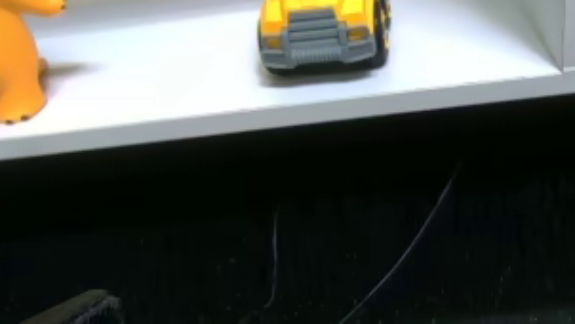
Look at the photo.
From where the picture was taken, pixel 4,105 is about 34.2 centimeters away.
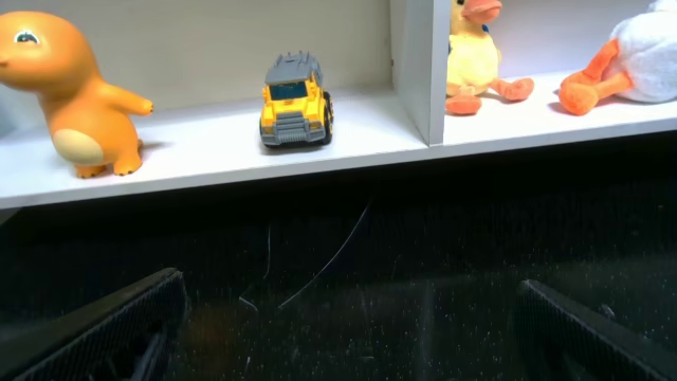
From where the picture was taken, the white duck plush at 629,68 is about 29.4 centimeters away.
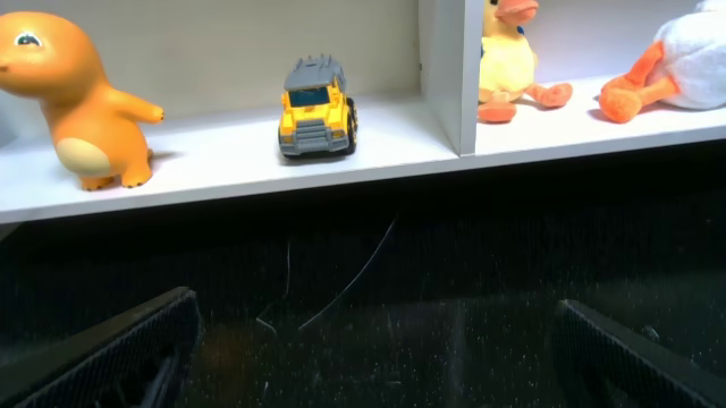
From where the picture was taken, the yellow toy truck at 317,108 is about 29.2 centimeters away.
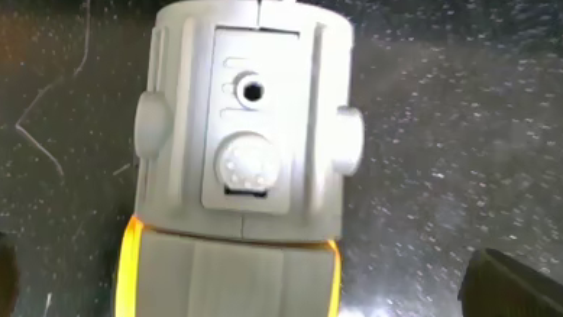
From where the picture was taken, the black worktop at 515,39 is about 18.0 centimeters away.
